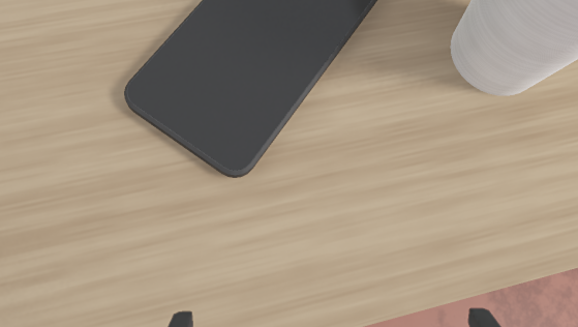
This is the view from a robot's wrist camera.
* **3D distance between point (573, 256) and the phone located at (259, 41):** 19.0 centimeters
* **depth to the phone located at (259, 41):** 28.0 centimeters
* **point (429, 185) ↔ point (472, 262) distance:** 4.1 centimeters
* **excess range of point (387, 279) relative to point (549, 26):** 3.7 centimeters
